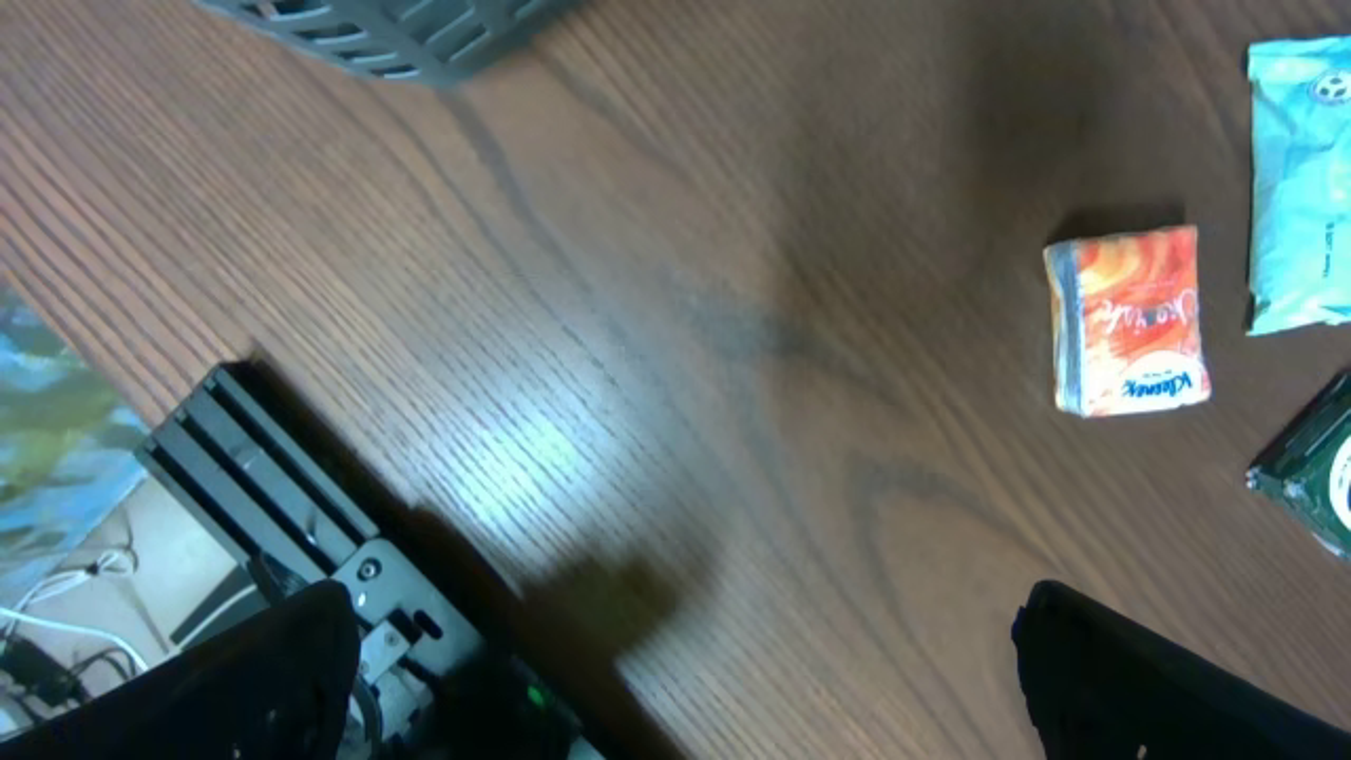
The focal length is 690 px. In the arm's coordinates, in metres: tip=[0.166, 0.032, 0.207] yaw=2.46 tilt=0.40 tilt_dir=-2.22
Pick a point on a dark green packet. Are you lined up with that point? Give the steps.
Dark green packet: pixel (1301, 467)
Where the gripper would land: (685, 430)
Gap right in the picture: about 0.261 m
Gap up in the picture: about -0.010 m
Picture right, in the arm's axes = (cos(yaw), sin(yaw)) = (cos(2.46), sin(2.46)) = (-0.777, 0.630)
Picture up, in the arm's axes = (-sin(yaw), cos(yaw)) = (-0.630, -0.777)
Move = gap right * picture right + gap up * picture up = 0.261 * (-0.777, 0.630) + (-0.010) * (-0.630, -0.777) = (-0.196, 0.172) m
New position = tip + move = (0.166, 0.032) + (-0.196, 0.172) = (-0.030, 0.204) m
Length of the move = sqrt((-0.196)^2 + 0.172^2) = 0.261 m
Lined up (within 0.02 m)? 0.261 >= 0.02, so no
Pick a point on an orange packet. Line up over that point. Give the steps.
Orange packet: pixel (1124, 277)
Where the gripper would land: (685, 430)
Gap right in the picture: about 0.173 m
Gap up in the picture: about 0.067 m
Picture right, in the arm's axes = (cos(yaw), sin(yaw)) = (cos(2.46), sin(2.46)) = (-0.777, 0.630)
Picture up, in the arm's axes = (-sin(yaw), cos(yaw)) = (-0.630, -0.777)
Move = gap right * picture right + gap up * picture up = 0.173 * (-0.777, 0.630) + 0.067 * (-0.630, -0.777) = (-0.177, 0.057) m
New position = tip + move = (0.166, 0.032) + (-0.177, 0.057) = (-0.011, 0.089) m
Length of the move = sqrt((-0.177)^2 + 0.057^2) = 0.186 m
Lined up already (within 0.02 m)? 0.186 >= 0.02, so no
